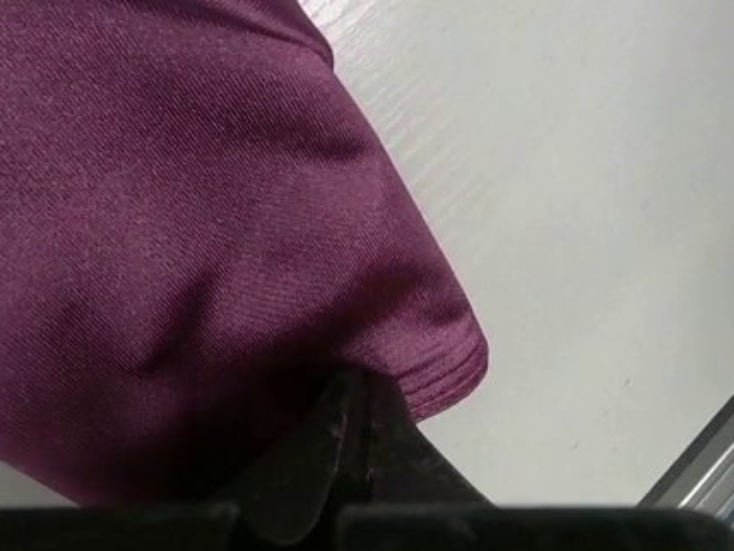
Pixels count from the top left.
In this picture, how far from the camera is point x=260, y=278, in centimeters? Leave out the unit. 12.6
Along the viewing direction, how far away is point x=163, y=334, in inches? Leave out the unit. 4.7
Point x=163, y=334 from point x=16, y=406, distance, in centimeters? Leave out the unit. 2.6
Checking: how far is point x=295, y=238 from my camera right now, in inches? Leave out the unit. 5.0
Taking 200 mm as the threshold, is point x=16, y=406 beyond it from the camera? No.
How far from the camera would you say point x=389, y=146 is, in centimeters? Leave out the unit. 14.4
